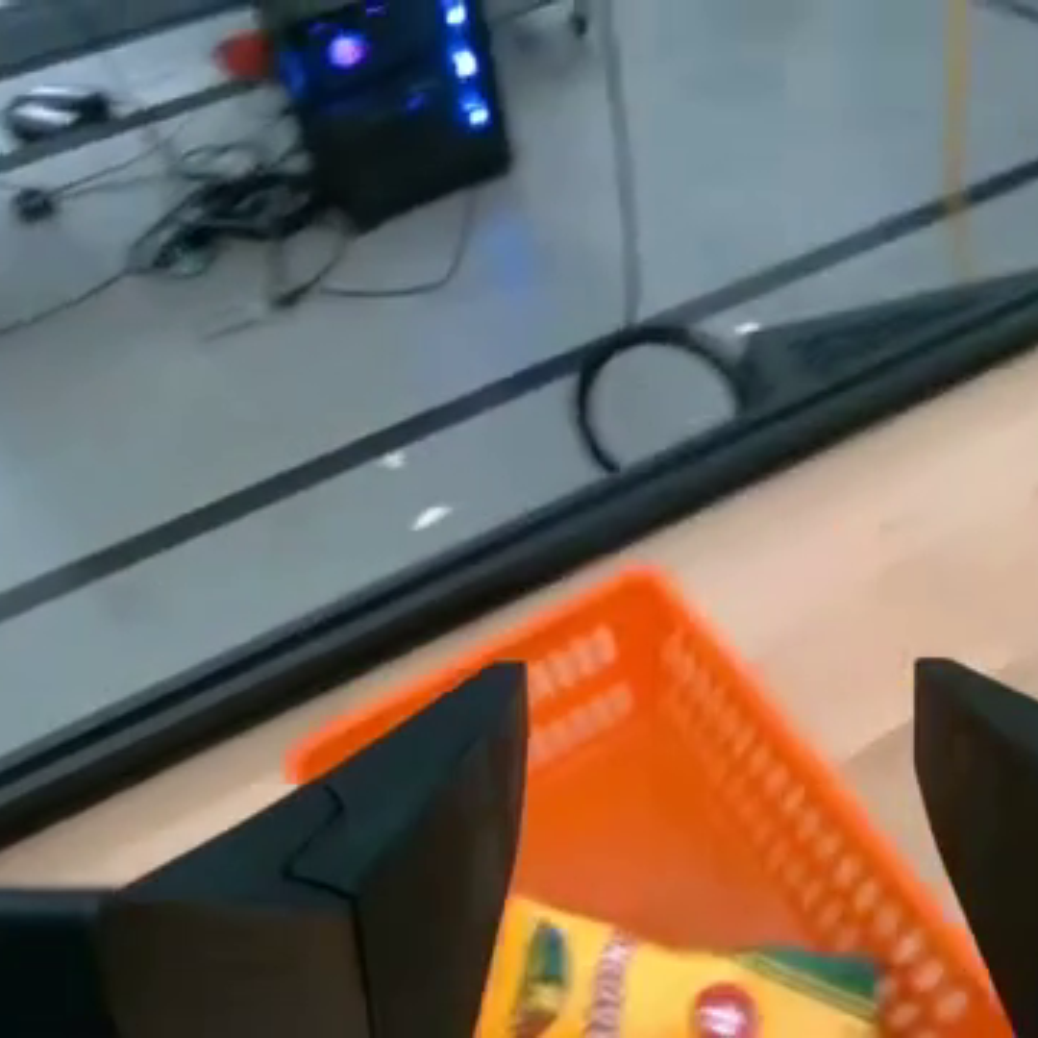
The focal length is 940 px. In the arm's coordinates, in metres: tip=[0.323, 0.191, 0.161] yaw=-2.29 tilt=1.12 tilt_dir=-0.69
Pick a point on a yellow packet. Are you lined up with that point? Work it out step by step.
Yellow packet: pixel (676, 984)
Where the gripper would land if lowered straight down: below the picture
Offset right in the picture ≈ -0.008 m
Offset up in the picture ≈ 0.013 m
Picture right, in the arm's axes = (cos(yaw), sin(yaw)) = (cos(-2.29), sin(-2.29)) = (-0.659, -0.752)
Picture up, in the arm's axes = (-sin(yaw), cos(yaw)) = (0.752, -0.659)
Move = offset right × picture right + offset up × picture up = -0.008 × (-0.659, -0.752) + 0.013 × (0.752, -0.659) = (0.015, -0.003) m
New position = tip + move = (0.323, 0.191) + (0.015, -0.003) = (0.338, 0.188) m
Length of the move = √(0.015² + (-0.003)²) = 0.015 m
Lined up (within 0.02 m)? 0.015 < 0.02, so yes
